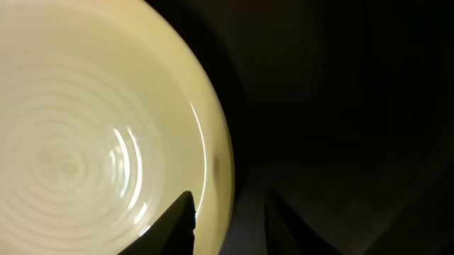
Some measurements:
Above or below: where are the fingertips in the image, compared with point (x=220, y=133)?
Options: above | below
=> below
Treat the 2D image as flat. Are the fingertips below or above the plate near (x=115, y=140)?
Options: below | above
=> below
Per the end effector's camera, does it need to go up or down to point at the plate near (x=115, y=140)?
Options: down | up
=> up
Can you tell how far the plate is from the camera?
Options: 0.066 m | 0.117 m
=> 0.117 m
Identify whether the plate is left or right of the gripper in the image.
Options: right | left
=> left
